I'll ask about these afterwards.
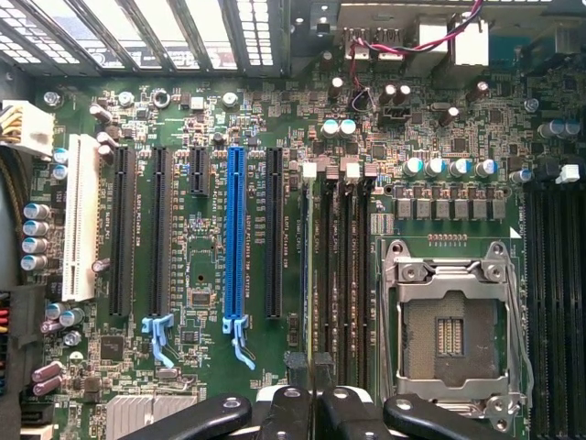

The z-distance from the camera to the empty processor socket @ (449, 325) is 19.5 centimeters.
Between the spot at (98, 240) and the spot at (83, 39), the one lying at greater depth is the spot at (98, 240).
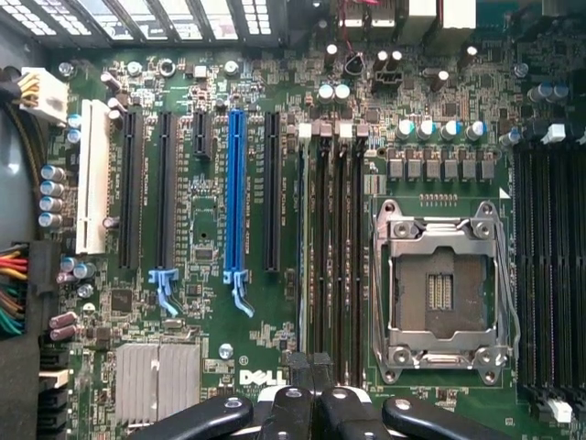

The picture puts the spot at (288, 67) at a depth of 21.6 centimeters.
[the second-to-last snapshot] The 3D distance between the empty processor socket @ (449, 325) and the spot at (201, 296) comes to 13.6 centimeters.
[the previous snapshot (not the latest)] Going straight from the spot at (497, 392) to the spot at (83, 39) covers 27.7 centimeters.
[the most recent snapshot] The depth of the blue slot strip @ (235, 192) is 20.4 centimeters.
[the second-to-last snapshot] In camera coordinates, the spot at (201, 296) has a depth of 19.7 centimeters.
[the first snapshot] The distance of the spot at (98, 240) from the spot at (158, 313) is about 5.3 centimeters.
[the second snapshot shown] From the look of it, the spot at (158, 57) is 21.8 centimeters from the camera.
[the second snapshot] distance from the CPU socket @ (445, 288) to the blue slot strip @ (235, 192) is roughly 13.1 centimeters
